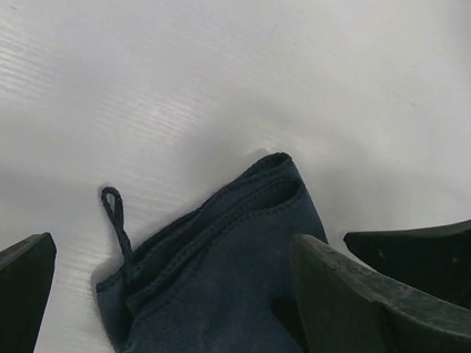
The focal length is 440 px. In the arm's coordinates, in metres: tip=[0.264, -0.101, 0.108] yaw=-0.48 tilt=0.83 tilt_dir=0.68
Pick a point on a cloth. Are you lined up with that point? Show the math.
Cloth: at (201, 344)
Where the gripper would land if lowered vertically: (105, 201)
Offset right in the picture ~ 0.052 m
Offset up in the picture ~ -0.090 m
Picture right, in the arm's axes = (cos(yaw), sin(yaw)) = (cos(-0.48), sin(-0.48)) = (0.887, -0.462)
Picture up, in the arm's axes = (-sin(yaw), cos(yaw)) = (0.462, 0.887)
Move = offset right * picture right + offset up * picture up = 0.052 * (0.887, -0.462) + (-0.090) * (0.462, 0.887) = (0.005, -0.104) m
New position = tip + move = (0.264, -0.101) + (0.005, -0.104) = (0.269, -0.205) m
Length of the move = sqrt(0.005**2 + (-0.104)**2) = 0.104 m
Lined up (within 0.02 m)? 0.104 >= 0.02, so no
